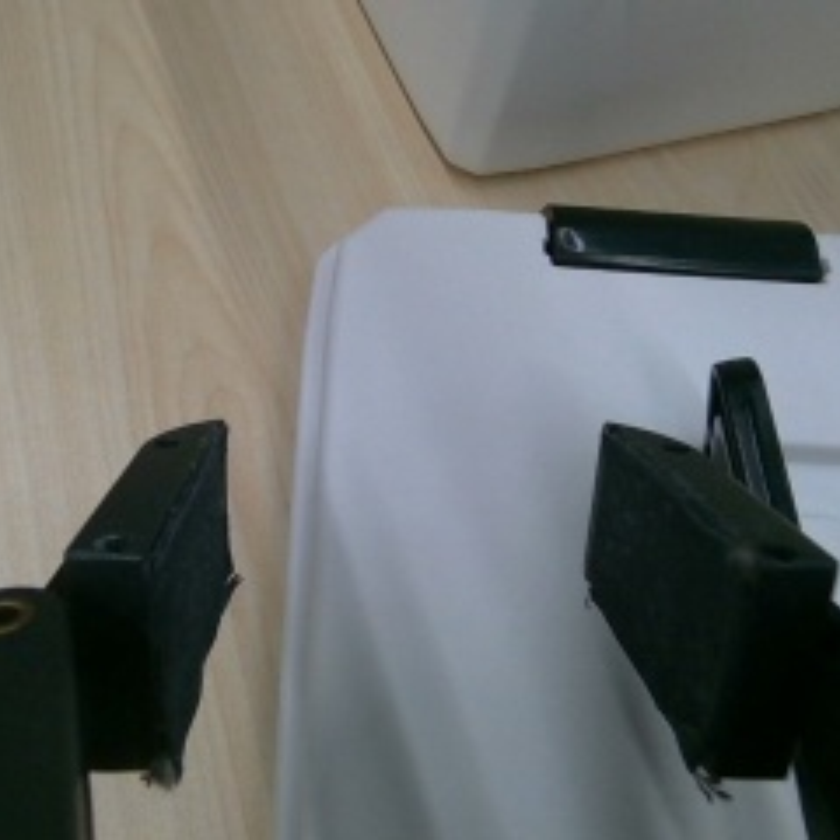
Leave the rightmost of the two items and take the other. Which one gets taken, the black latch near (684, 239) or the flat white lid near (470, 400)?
The flat white lid.
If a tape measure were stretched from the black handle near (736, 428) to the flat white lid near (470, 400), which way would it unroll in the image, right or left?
Left.
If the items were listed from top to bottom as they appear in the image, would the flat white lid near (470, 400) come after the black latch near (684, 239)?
Yes.
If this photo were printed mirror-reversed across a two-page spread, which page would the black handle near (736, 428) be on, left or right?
Left.
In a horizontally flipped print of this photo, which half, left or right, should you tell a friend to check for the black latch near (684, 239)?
Left.
